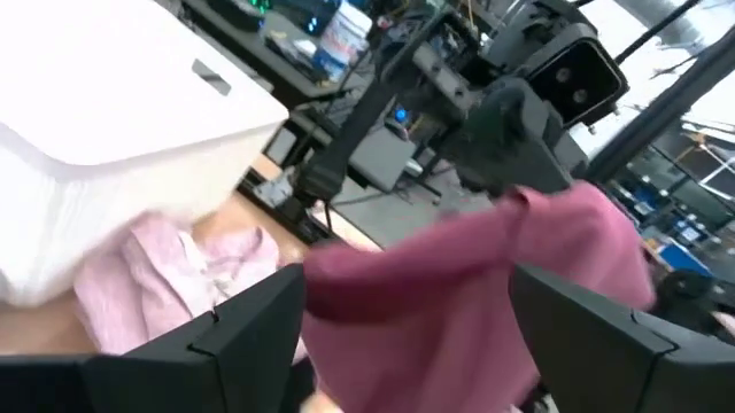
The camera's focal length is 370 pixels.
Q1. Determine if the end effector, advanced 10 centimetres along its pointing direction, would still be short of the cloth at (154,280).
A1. yes

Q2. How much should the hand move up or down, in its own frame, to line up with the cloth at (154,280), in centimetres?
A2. Go 14.3 centimetres down.

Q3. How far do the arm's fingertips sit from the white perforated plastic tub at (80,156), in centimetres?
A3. roughly 28.7 centimetres

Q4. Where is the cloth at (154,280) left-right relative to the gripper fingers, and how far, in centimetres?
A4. About 23.5 centimetres to the left, I think.

